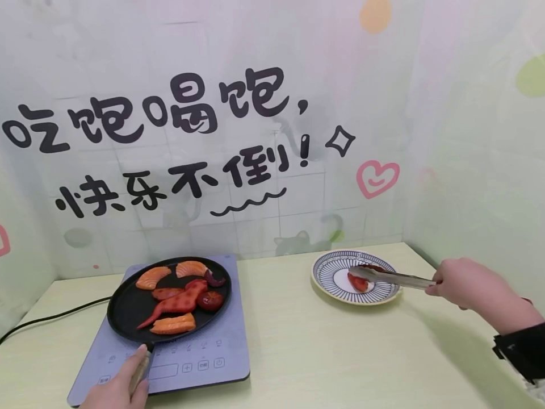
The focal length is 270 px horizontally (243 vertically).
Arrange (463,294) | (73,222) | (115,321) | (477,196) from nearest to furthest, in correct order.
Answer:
(463,294), (115,321), (477,196), (73,222)

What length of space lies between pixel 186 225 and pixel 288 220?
26.9cm

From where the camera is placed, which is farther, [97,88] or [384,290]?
[384,290]

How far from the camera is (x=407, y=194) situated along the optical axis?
74.9 centimetres

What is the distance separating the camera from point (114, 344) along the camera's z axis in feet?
1.538

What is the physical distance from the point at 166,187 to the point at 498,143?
68.4 cm

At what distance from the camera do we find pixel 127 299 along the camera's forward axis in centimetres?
56.5

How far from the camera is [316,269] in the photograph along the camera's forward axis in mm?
703

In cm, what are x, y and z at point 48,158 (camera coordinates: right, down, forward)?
(-50.5, -11.5, 57.4)

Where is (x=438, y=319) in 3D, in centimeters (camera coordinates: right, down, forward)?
(32.5, 25.0, 56.4)

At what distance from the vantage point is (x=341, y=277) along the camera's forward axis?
0.680m

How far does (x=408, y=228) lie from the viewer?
78.5cm

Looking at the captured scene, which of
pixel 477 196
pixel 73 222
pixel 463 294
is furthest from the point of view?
pixel 73 222

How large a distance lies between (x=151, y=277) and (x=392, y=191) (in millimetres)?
651

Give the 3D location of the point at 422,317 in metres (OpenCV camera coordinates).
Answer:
(0.300, 0.251, 0.573)

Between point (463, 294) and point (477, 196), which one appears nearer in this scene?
point (463, 294)

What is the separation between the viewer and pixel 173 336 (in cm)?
48.4

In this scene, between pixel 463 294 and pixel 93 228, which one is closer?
pixel 463 294

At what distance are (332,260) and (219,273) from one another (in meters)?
0.300

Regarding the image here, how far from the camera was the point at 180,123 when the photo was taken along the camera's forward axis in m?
0.567

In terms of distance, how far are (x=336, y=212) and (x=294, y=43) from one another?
45.2cm

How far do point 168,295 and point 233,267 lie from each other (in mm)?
168

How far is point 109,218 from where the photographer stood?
665mm
